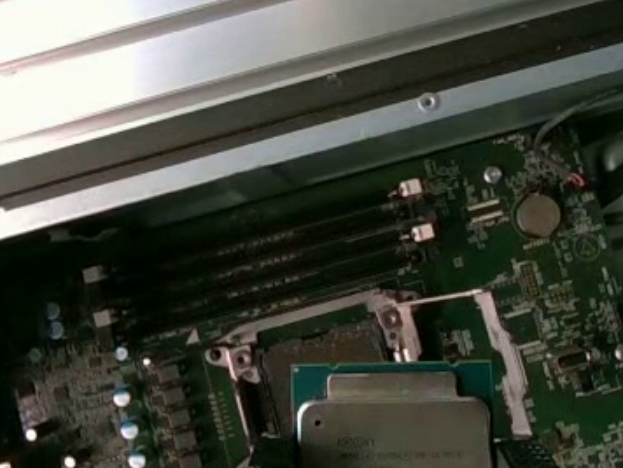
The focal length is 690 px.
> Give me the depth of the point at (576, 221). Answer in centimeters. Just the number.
31.5
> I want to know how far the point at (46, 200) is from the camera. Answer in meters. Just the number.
0.181
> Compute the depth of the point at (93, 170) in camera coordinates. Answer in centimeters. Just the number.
18.2
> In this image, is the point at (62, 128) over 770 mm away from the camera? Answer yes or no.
no
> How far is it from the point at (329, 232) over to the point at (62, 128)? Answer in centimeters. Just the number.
14.0
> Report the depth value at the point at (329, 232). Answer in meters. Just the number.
0.323
